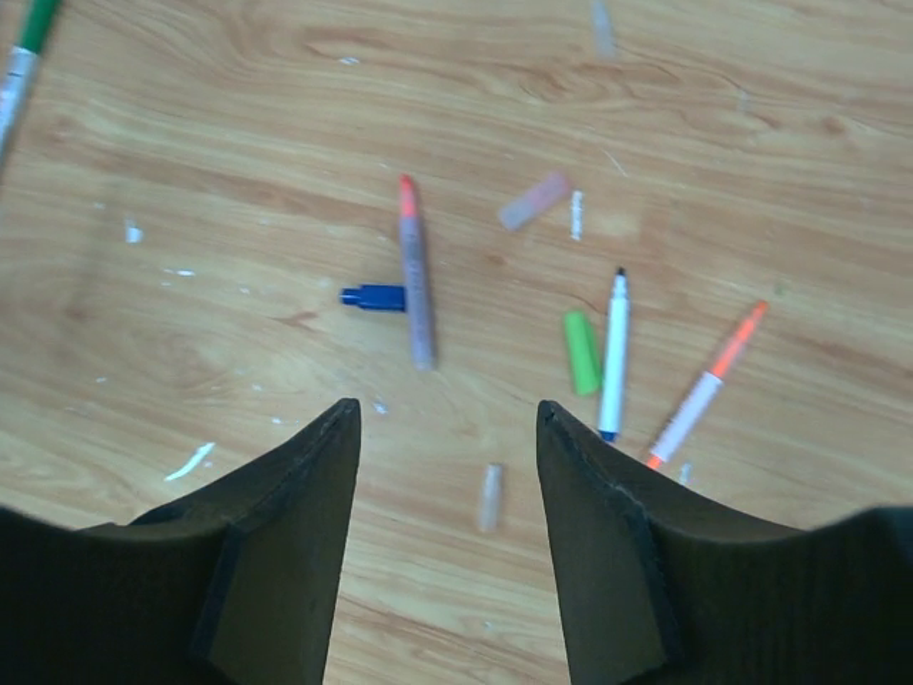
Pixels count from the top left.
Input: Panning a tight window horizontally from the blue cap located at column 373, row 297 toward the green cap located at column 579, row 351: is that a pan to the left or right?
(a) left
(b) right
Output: (b)
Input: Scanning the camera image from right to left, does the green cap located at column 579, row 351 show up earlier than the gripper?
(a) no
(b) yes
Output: (b)
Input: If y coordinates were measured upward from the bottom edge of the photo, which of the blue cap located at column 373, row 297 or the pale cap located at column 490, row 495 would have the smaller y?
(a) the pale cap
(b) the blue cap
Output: (a)
